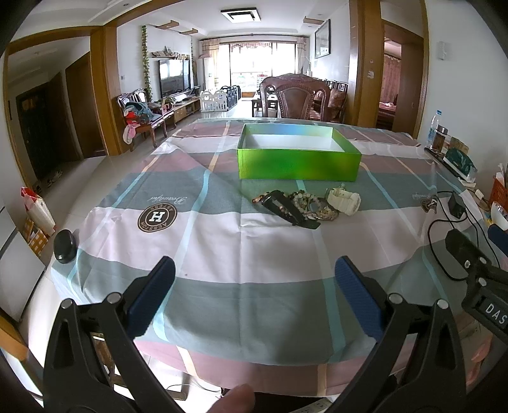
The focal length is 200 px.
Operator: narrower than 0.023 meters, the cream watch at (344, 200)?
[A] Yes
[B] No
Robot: B
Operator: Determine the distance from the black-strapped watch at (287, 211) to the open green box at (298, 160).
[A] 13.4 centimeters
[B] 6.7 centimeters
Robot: A
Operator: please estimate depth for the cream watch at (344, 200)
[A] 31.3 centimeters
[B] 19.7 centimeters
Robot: A
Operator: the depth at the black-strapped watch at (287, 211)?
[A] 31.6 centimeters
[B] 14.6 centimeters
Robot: A
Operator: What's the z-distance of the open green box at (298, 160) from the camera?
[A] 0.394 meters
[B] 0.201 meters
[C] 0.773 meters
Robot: A
